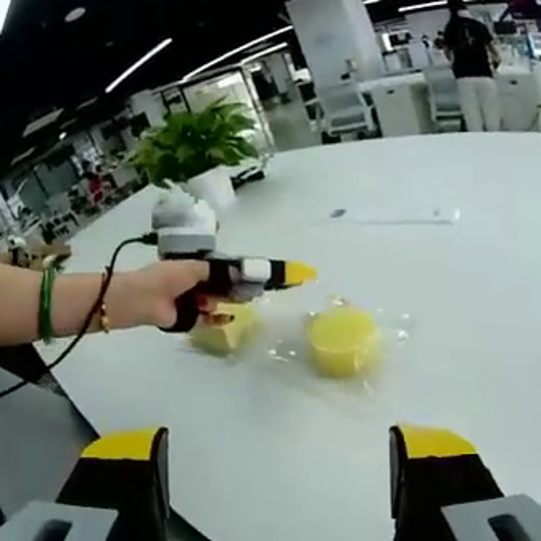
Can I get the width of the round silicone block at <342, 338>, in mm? I'd estimate 81 mm.
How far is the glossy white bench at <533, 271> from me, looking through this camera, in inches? It's roughly 14.4 in from the lens.
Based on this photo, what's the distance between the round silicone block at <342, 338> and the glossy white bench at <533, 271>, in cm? 28.8 cm
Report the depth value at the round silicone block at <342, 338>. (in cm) Close to 35.6 cm.
